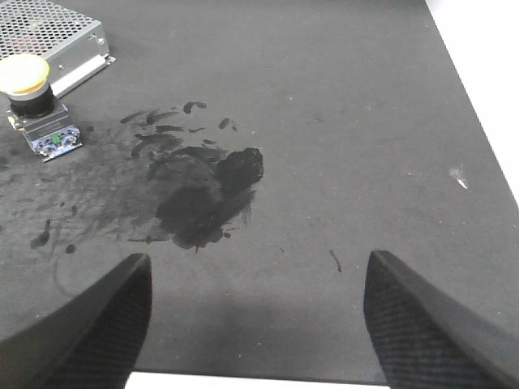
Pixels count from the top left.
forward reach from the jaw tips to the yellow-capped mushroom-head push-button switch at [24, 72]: 18.8 cm
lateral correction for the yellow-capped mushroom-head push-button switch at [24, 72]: left
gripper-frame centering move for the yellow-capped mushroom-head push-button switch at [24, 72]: 16.1 cm left; 4.1 cm up
